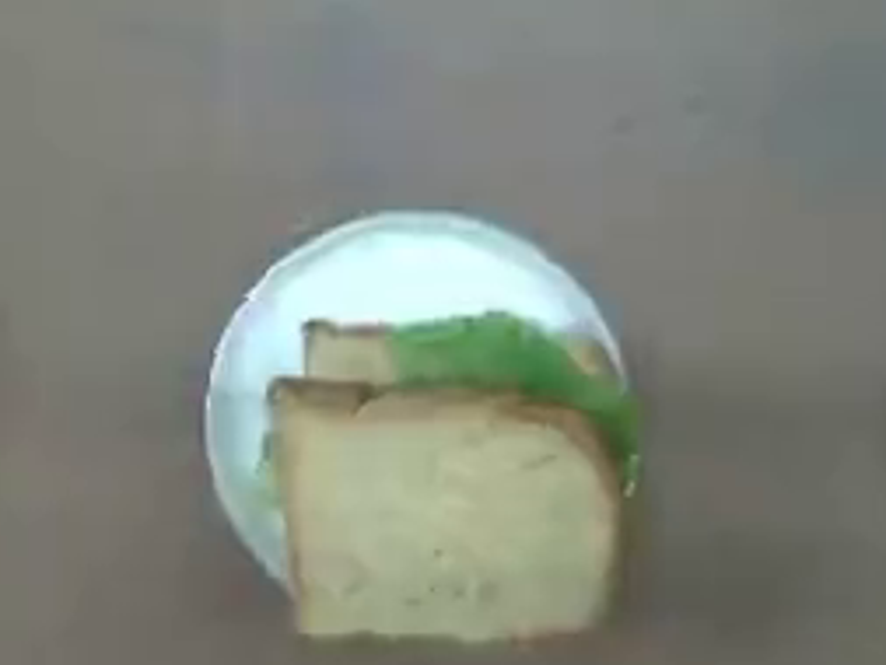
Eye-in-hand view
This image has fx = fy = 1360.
Input: What would you say the width of the bread slice @ (453,512) is?
Output: about 13.8 cm
Input: Estimate the camera's range to the bread slice @ (453,512).
Output: about 54.1 cm
